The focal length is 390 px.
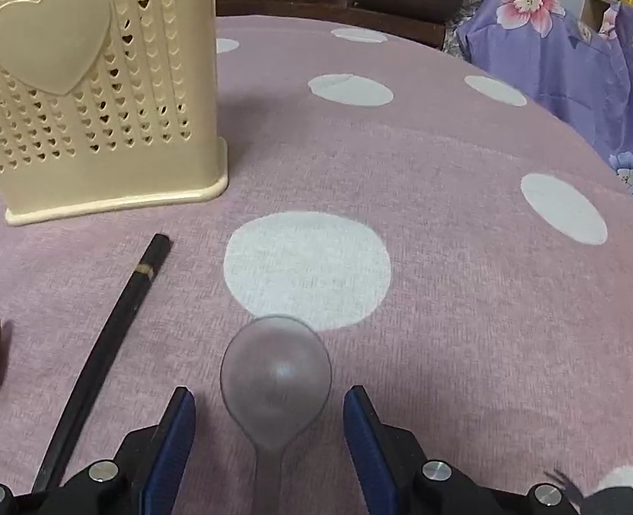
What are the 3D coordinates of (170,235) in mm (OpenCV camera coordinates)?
(-67, -11, 171)

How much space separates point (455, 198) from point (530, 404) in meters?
0.120

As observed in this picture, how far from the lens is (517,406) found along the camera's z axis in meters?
0.128

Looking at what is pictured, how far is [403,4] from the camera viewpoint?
553mm

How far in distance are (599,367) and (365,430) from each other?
0.423ft

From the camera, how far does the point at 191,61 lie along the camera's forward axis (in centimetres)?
13.8

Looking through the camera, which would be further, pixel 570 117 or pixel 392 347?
pixel 570 117

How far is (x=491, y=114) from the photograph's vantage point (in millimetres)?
306

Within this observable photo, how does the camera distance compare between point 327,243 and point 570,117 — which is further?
point 570,117

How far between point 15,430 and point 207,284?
9.7cm

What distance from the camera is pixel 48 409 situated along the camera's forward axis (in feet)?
0.355

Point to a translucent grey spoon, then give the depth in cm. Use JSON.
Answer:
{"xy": [276, 376], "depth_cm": 12.8}

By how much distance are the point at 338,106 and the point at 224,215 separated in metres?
0.143

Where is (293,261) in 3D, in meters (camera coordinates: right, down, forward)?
(-0.010, 0.001, 0.166)

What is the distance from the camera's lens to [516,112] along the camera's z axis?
12.69 inches

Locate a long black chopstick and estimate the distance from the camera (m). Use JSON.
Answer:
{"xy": [105, 357], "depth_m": 0.124}

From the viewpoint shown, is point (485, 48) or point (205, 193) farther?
point (485, 48)

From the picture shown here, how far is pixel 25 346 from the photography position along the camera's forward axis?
12.4cm

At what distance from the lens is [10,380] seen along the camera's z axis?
11.3cm
